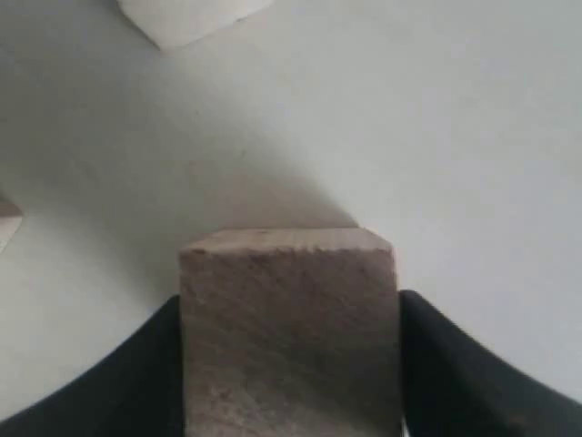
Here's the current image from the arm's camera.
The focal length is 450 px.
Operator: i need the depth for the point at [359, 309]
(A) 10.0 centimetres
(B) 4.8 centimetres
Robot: A
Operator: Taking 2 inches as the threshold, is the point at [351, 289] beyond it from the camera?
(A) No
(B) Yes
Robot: B
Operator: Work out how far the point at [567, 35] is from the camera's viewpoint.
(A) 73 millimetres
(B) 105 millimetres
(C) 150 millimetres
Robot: C
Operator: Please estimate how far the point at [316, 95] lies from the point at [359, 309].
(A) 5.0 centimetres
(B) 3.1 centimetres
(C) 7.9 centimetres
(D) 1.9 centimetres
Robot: C
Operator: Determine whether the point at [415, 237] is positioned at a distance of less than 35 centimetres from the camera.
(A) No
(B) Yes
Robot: B
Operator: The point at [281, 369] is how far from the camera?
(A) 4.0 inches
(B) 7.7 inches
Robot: A
